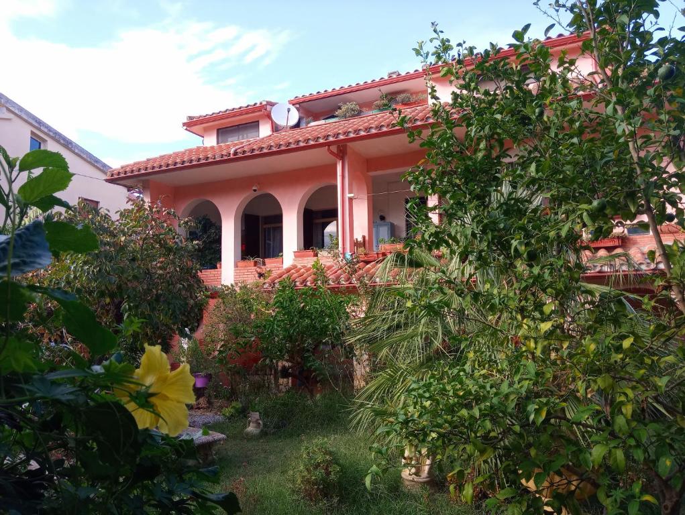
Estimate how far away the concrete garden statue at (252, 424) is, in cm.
782.4
